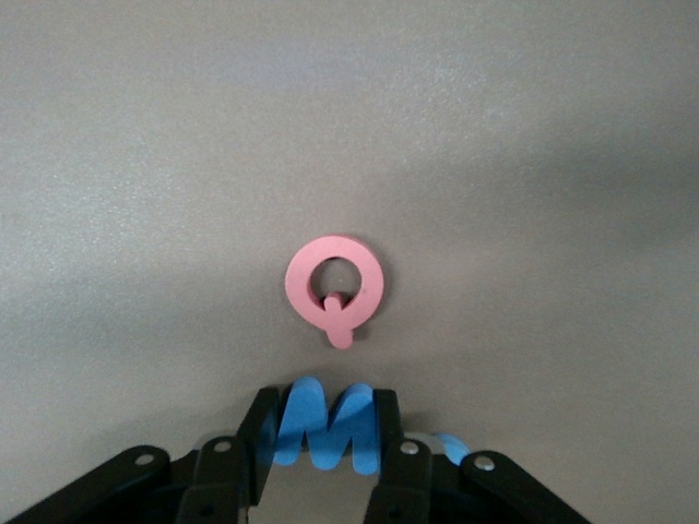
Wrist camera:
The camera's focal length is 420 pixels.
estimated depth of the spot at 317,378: 154 mm
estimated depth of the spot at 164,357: 153 mm
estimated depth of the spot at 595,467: 159 mm
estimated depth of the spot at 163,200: 144 mm
